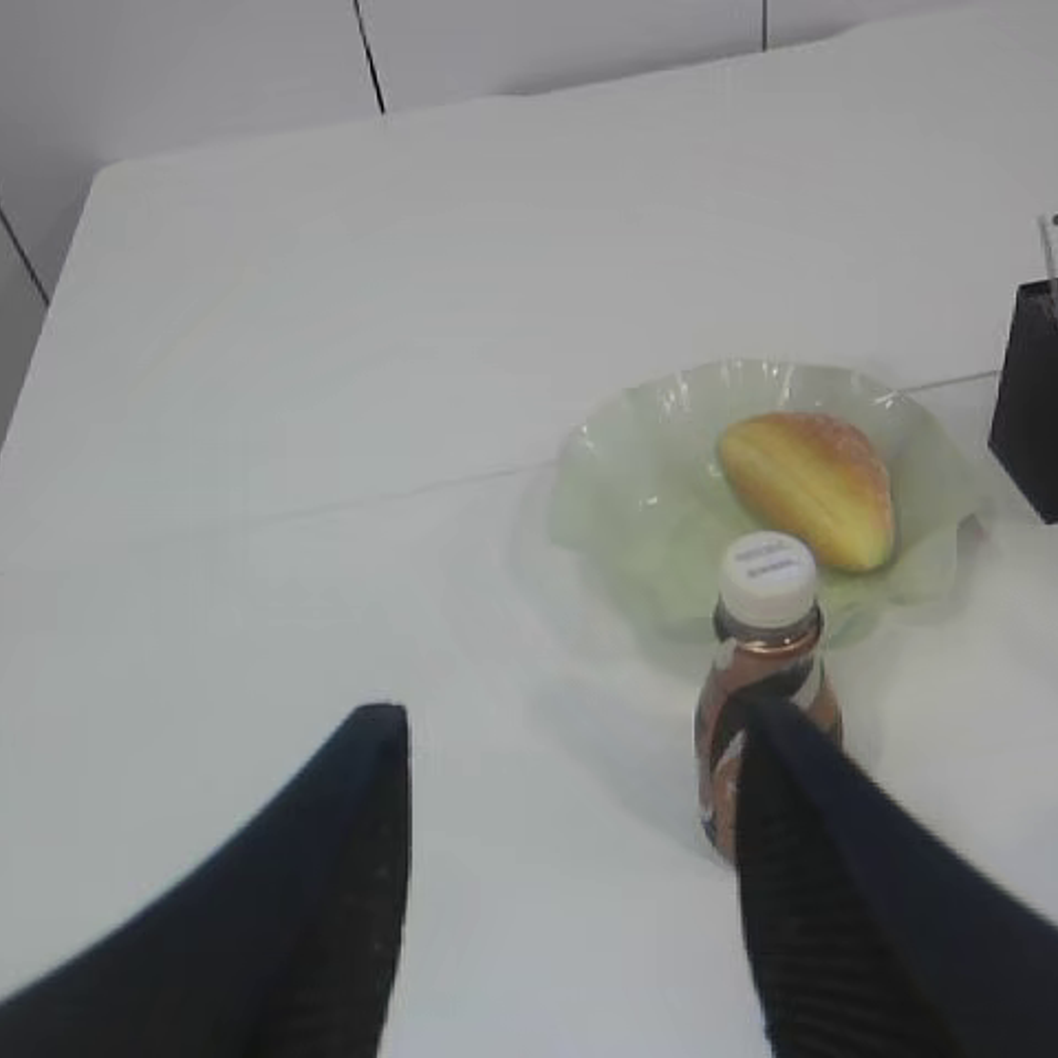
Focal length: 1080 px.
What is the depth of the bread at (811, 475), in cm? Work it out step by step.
True size ≈ 10.0 cm
Opposite edges: (738, 423), (894, 535)
Size in pixels = √((894 - 738)² + (535 - 423)²) = 192 px
Depth = focal length × true size / size in pixels = 1080 × 10.0 / 192 = 56.2 cm
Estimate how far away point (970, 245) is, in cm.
78.3
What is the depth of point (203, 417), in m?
0.752
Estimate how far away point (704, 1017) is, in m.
0.411
